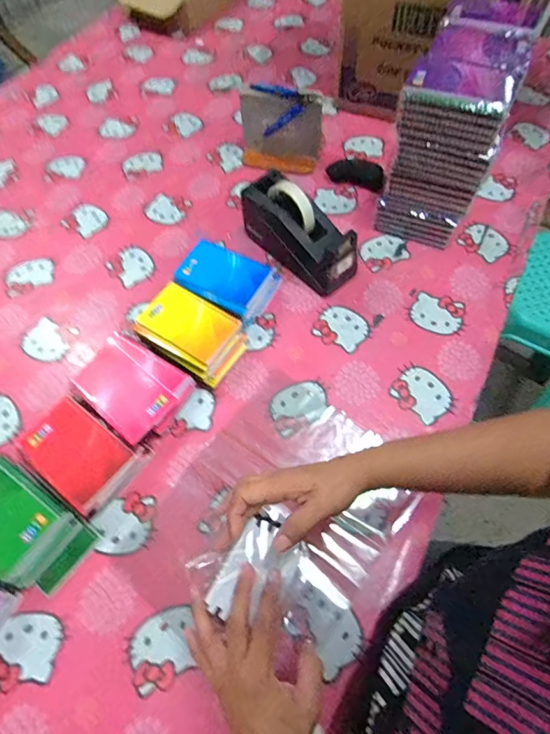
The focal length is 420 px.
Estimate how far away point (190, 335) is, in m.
0.588
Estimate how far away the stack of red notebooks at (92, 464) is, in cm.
54.5
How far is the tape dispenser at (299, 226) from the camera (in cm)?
66.6
